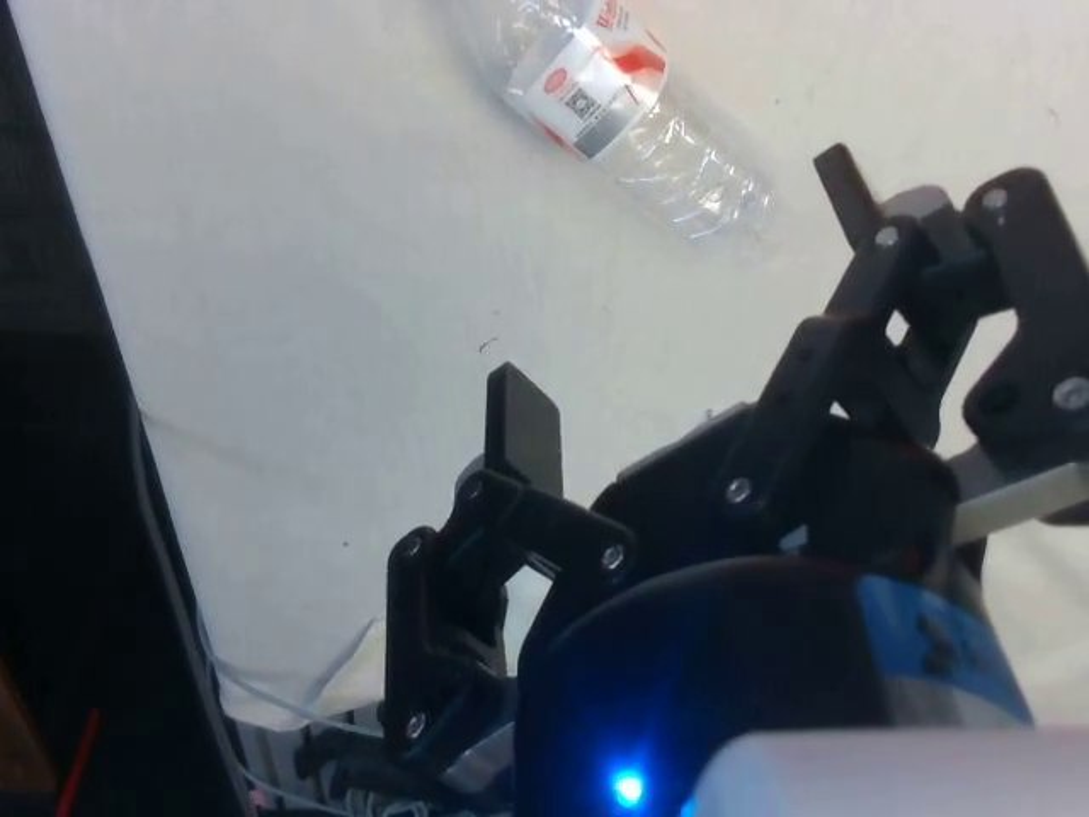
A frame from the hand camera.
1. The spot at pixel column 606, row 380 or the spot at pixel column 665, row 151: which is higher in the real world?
The spot at pixel column 665, row 151
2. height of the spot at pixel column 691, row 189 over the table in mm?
63 mm
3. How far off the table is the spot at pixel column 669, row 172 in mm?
62 mm
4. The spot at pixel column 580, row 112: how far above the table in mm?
62 mm
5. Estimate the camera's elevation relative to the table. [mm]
524 mm
